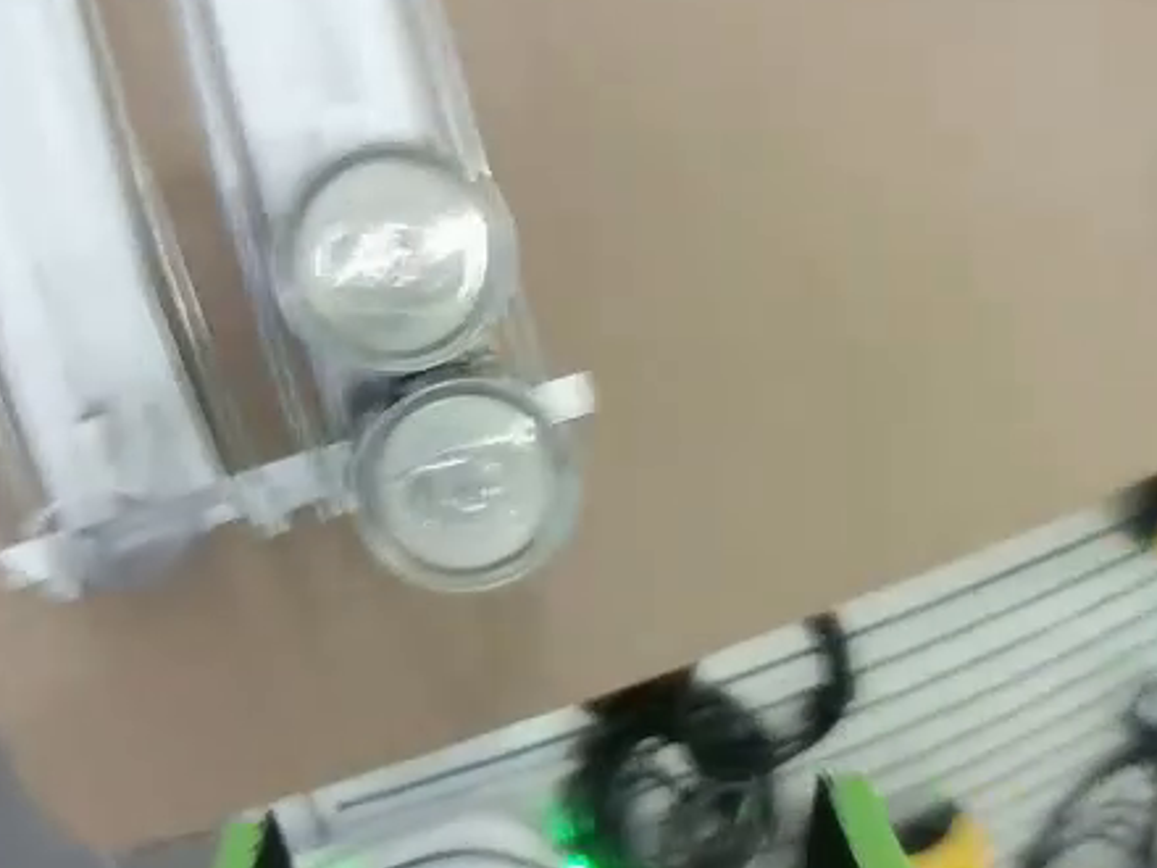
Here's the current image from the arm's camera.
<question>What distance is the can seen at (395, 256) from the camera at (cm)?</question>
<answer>20.6 cm</answer>
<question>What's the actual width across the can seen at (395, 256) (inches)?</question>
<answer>2.1 in</answer>
